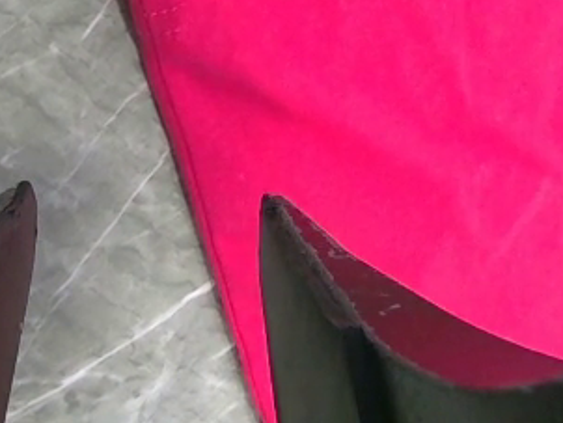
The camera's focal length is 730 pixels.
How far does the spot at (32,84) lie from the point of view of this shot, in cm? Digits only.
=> 19.0
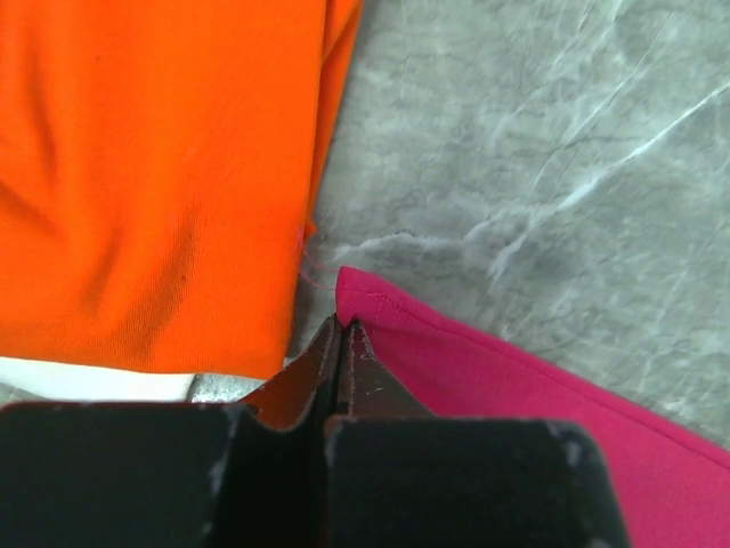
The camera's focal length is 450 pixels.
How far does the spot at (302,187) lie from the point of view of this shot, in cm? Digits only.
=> 13.5
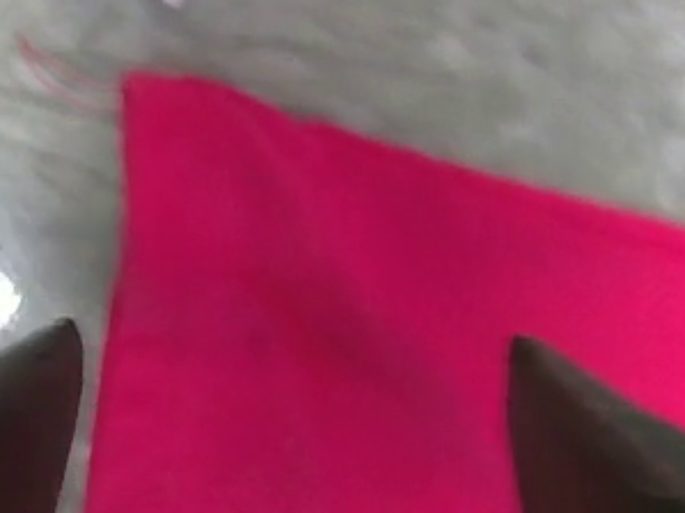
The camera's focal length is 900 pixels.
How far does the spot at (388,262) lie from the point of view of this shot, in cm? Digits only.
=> 21.7
